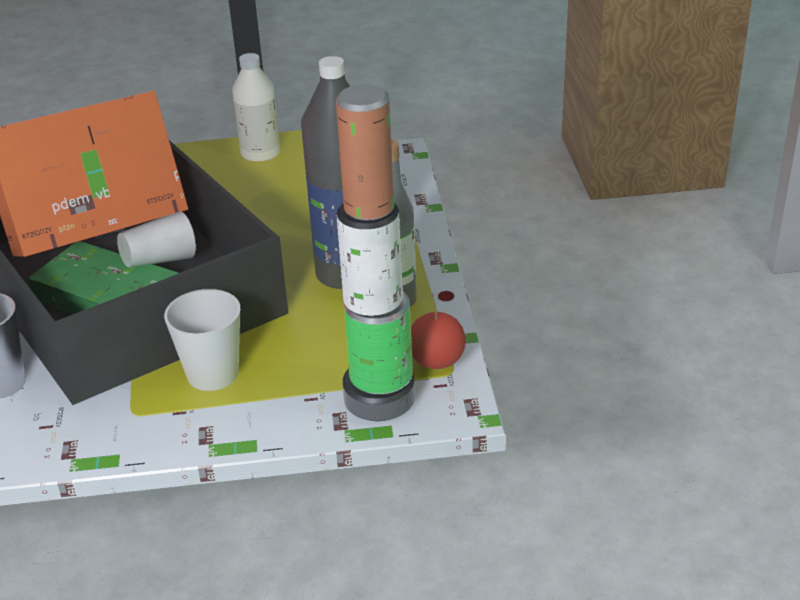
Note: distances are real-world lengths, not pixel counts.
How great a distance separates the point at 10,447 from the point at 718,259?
6.293 feet

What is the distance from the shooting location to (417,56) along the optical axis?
3.81 metres

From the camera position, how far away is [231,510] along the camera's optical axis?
2259 millimetres

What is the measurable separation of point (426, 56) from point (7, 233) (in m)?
2.44

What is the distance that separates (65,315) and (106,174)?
0.639 feet

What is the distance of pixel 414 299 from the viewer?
1575 millimetres

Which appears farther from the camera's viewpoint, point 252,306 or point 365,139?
point 252,306

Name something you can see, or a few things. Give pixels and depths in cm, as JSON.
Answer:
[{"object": "cup", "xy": [157, 241], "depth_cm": 158.5}]

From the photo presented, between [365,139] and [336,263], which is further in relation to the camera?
[336,263]

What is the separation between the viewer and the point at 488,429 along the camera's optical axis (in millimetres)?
1384

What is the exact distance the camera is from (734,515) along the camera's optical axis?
2203 mm

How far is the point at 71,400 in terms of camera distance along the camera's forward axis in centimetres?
143.6

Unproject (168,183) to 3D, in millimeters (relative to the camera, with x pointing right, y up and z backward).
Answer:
(-307, 155, -1594)

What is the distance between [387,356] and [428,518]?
94.5cm

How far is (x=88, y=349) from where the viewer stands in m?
1.41

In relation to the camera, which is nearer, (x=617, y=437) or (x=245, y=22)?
(x=617, y=437)

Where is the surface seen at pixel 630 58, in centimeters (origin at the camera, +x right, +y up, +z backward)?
(54.8, 57.5, -285.6)

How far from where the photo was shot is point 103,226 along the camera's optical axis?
5.091 ft
